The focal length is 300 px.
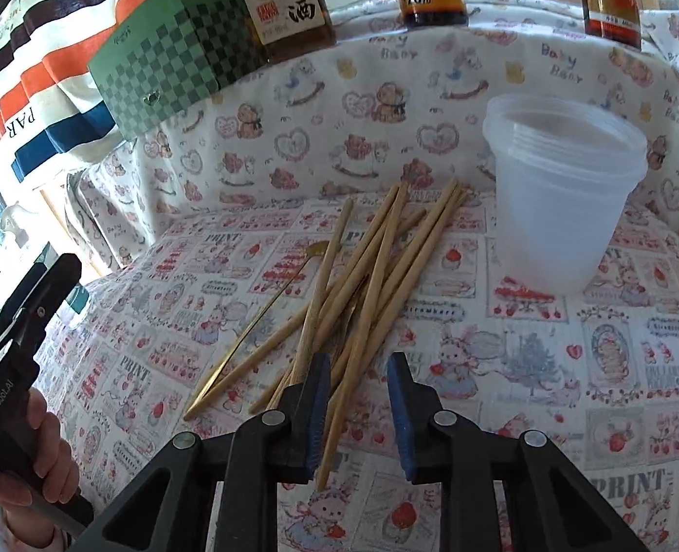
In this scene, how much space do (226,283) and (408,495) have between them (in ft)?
0.70

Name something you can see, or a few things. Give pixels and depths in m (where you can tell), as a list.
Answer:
- clear cup (565, 190)
- chopsticks (358, 287): 0.193 m
- bench (602, 370): 0.109 m

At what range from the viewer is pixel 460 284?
181mm

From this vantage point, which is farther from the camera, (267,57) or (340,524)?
(267,57)

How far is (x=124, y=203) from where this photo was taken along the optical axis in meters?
0.40

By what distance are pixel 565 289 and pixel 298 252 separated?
20.4 cm

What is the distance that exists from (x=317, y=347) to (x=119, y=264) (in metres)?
0.53

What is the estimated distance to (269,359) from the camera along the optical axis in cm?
18.0

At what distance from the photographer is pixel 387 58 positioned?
182 mm

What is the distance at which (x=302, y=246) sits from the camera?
254 millimetres

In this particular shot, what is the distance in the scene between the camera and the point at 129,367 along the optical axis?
0.687 feet

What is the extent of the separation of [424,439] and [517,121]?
177mm

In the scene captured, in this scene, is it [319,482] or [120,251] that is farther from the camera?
[120,251]

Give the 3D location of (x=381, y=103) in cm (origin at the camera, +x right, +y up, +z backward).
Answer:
(3.2, 14.1, -21.4)

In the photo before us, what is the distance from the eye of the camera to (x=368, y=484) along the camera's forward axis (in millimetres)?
114

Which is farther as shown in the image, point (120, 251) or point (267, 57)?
point (120, 251)

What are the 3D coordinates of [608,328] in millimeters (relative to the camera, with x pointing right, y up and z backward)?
(160, -30, -122)

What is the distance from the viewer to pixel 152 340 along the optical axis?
8.92 inches
